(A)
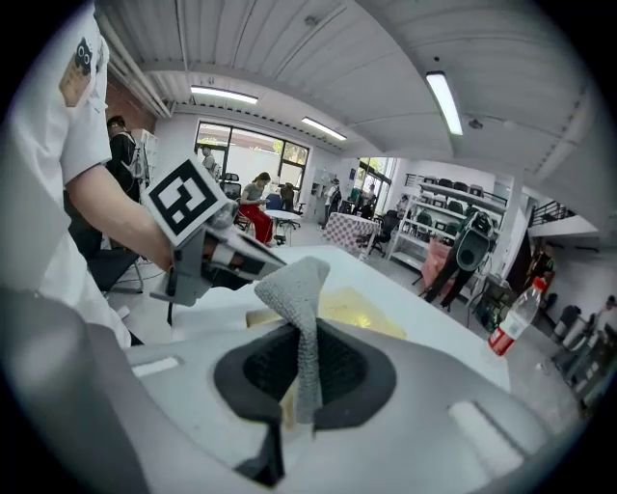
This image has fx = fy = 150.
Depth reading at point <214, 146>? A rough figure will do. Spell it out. ten feet
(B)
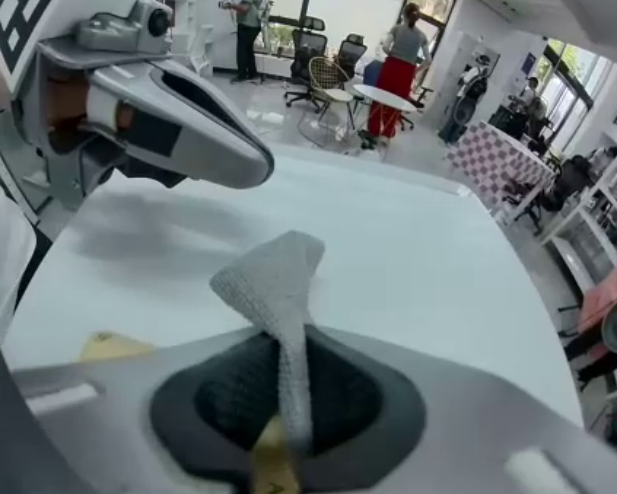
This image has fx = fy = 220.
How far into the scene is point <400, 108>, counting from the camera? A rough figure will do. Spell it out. four feet
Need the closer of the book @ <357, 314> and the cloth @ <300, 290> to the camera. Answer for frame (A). the cloth
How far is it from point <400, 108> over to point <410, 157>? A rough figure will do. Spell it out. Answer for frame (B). four feet
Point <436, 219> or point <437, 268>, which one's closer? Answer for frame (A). point <437, 268>
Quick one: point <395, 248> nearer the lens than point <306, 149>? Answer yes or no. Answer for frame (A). yes
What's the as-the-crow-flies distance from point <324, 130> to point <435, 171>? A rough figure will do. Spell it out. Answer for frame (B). five feet
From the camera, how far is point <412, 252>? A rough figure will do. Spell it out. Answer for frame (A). twelve feet
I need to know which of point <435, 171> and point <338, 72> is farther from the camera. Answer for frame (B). point <435, 171>
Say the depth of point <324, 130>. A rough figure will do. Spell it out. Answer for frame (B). eight feet
